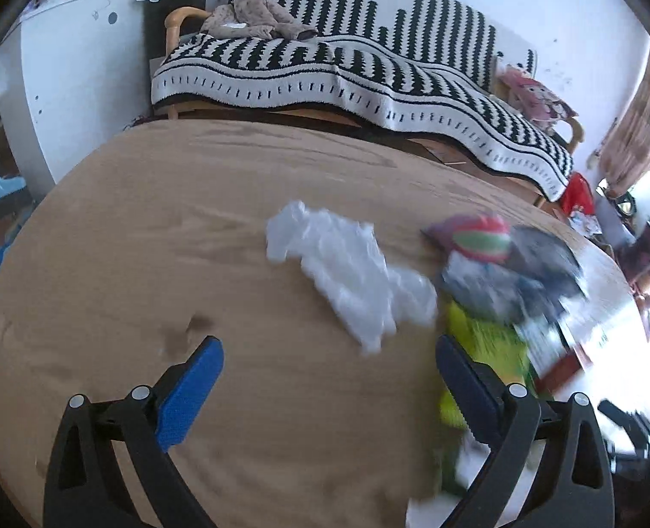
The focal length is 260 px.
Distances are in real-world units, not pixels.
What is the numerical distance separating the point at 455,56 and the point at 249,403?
1456mm

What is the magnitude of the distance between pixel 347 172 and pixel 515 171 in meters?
0.877

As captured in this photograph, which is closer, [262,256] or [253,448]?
[253,448]

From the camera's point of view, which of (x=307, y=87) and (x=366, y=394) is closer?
(x=366, y=394)

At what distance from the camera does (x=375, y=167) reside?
0.971ft

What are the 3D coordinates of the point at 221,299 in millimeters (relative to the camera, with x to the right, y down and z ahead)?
(-71, 25, 171)

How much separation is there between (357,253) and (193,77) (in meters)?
0.854

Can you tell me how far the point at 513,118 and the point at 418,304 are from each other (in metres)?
0.970

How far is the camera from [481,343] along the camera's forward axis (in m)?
0.139

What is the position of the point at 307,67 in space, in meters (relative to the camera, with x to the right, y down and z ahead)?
(-0.051, -0.569, 0.608)

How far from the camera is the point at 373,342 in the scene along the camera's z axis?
169mm

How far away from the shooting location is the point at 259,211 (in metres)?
0.224

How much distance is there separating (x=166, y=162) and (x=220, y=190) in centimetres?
9.6

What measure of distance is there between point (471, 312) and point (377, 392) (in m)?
0.100

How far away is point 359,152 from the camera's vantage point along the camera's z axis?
1.022 ft

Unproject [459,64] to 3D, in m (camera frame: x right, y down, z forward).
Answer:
(0.642, -0.956, 0.868)

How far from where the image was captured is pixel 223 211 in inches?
8.56

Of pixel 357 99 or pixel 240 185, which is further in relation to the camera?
pixel 357 99

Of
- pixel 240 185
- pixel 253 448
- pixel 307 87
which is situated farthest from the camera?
pixel 307 87

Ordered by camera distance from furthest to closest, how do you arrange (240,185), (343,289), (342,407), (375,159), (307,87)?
(307,87) > (375,159) > (240,185) > (343,289) > (342,407)

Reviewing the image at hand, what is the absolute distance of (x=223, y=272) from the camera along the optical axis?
0.184 m

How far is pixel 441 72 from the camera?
89.1 cm

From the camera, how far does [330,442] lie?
130 millimetres
